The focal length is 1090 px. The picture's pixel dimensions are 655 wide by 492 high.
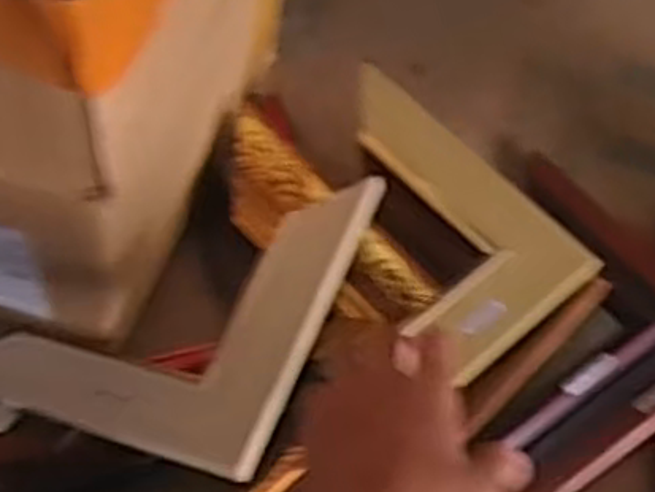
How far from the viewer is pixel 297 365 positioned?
0.605 m

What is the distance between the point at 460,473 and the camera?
474 mm

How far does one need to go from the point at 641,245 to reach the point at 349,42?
0.877 ft

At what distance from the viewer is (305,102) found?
31.08 inches

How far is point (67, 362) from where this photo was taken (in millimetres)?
594

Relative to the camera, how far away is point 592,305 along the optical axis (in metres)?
0.669

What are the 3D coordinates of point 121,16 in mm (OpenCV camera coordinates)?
(-86, -95, 455)

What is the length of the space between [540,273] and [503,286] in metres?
0.026

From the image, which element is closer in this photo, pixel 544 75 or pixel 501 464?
pixel 501 464

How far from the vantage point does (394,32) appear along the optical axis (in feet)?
2.799

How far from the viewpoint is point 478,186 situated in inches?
27.17

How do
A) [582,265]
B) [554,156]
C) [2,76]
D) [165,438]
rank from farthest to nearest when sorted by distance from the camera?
[554,156] → [582,265] → [165,438] → [2,76]

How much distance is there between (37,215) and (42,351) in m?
0.096

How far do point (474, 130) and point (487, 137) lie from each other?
0.034 feet

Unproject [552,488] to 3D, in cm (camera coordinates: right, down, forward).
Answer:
(13.2, 14.2, 64.4)

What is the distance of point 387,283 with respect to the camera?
0.666m

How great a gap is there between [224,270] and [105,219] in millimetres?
198

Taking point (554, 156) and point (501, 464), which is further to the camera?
point (554, 156)

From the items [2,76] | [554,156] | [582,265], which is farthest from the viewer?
[554,156]

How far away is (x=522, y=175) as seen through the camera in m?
0.786

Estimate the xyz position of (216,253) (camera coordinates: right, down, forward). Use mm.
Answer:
(-73, 5, 718)

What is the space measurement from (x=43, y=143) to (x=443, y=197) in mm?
278
